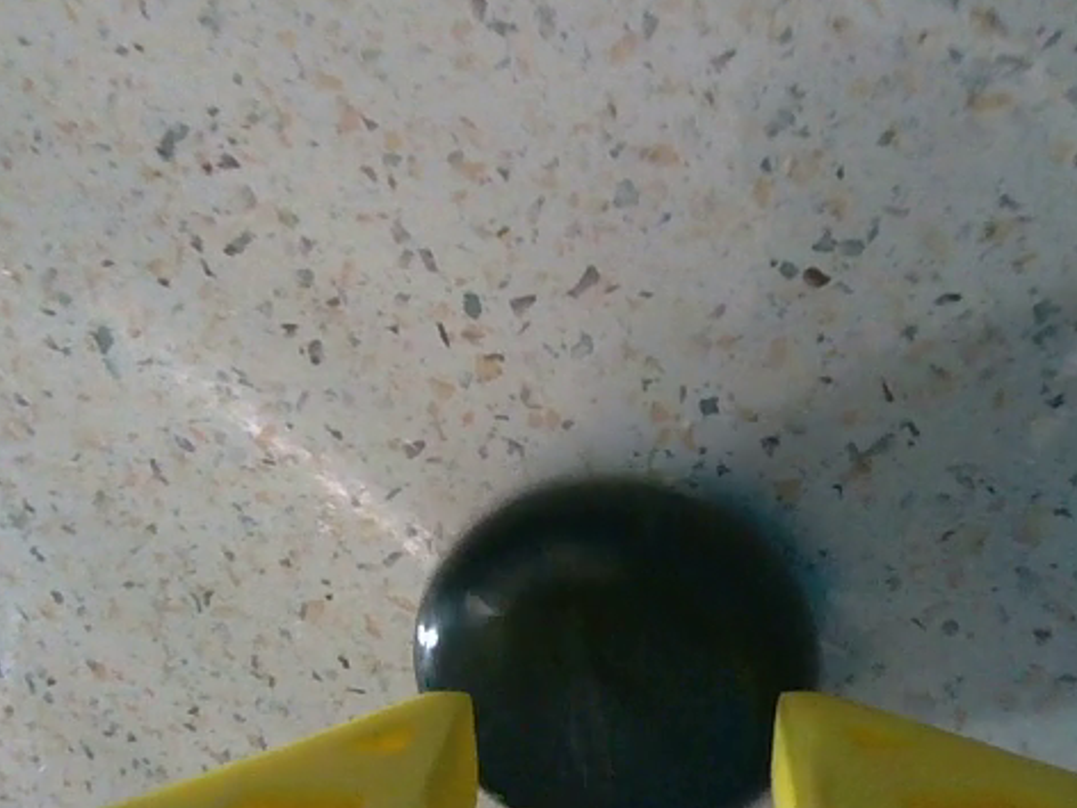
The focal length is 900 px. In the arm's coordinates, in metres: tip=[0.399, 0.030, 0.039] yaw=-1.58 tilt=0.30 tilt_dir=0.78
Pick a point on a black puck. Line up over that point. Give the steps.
Black puck: at (624, 628)
Where the gripper would land: (637, 695)
Error right in the image ≈ -0.001 m
Error up in the image ≈ 0.009 m
Image right, in the arm's axes = (cos(yaw), sin(yaw)) = (cos(-1.58), sin(-1.58)) = (-0.009, -1.000)
Image up, in the arm's axes = (-sin(yaw), cos(yaw)) = (1.000, -0.009)
Move = error right · image right + error up · image up = -0.001 · (-0.009, -1.000) + 0.009 · (1.000, -0.009) = (0.009, 0.001) m
New position = tip + move = (0.399, 0.030) + (0.009, 0.001) = (0.408, 0.031) m
Distance to move = √(0.009² + 0.001²) = 0.009 m
Lined up to begin with (within 0.02 m)? 0.009 < 0.02, so yes
